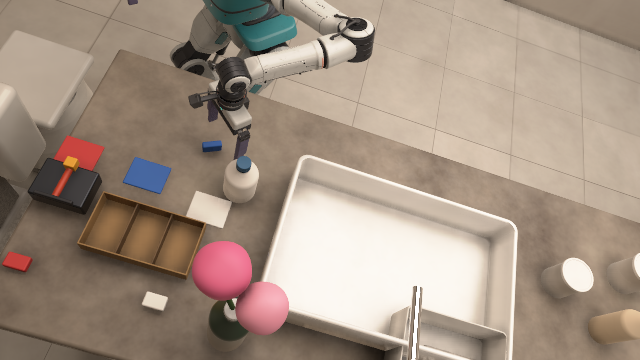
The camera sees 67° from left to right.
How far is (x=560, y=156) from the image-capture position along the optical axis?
9.003ft

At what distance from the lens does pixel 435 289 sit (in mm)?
1300

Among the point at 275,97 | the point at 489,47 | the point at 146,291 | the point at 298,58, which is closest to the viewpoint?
the point at 298,58

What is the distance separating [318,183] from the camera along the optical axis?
4.435 feet

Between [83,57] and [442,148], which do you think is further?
[442,148]

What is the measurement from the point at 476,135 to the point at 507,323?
1.66m

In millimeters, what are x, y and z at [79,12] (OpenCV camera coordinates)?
(-1214, -846, 2434)

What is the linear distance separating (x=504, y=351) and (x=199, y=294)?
746 mm

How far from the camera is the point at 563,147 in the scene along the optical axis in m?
2.78

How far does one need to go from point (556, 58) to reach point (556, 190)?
97.7 cm

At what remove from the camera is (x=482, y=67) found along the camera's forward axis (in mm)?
2906

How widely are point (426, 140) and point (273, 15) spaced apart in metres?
1.23

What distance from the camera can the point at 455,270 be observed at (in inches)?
52.63

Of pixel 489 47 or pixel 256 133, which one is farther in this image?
pixel 489 47

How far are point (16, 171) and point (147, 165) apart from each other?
63.8 centimetres

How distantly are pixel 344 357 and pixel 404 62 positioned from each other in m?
2.00

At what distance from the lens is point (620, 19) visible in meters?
3.14

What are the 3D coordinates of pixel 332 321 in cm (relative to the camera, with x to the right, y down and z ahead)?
(2.8, 31.7, 107.9)

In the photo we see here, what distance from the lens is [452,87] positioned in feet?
9.13

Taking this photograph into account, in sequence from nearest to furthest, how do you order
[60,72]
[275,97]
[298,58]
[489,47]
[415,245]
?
[298,58]
[415,245]
[60,72]
[275,97]
[489,47]

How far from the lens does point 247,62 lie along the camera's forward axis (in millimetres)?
1038

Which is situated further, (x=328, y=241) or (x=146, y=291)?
(x=328, y=241)

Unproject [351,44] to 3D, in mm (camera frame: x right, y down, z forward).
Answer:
(71, -305, 1086)
